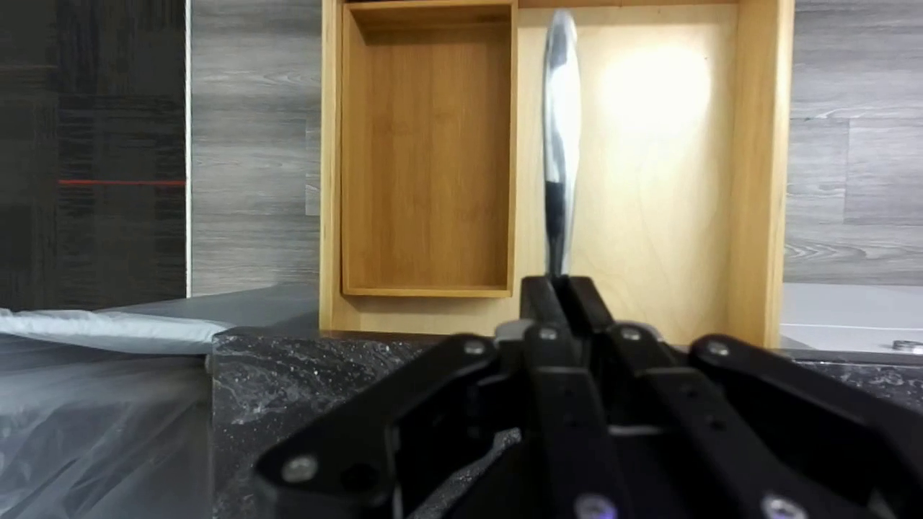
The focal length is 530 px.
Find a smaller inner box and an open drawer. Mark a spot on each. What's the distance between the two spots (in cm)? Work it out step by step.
Smaller inner box: at (428, 158), depth ≈ 51.4 cm
Open drawer: at (650, 216), depth ≈ 50.6 cm
Offset across the image ≈ 22.0 cm
Depth offset = 51.4 − 50.6 = 0.8 cm
Distance = √(offset across the image² + depth offset²) = √(22.0² + 0.8²) = 22.0 cm
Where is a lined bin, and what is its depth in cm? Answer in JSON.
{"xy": [108, 404], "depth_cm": 80.1}
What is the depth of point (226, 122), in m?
1.299
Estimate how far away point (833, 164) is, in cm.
115.4
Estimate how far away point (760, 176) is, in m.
0.441
